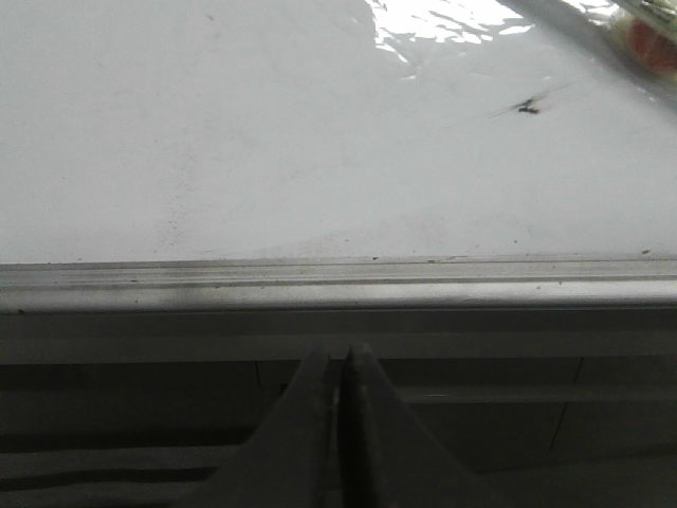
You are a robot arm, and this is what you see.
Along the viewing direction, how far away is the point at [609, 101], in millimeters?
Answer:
Its depth is about 209 millimeters.
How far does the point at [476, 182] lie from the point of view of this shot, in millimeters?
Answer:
Its depth is about 206 millimeters.
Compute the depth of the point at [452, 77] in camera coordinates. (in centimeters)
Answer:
Around 21.3 centimeters.
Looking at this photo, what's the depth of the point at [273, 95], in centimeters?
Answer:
21.5 centimeters or so.
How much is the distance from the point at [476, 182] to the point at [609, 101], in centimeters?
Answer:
My estimate is 6.2 centimeters.
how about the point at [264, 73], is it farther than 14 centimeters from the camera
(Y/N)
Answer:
Y
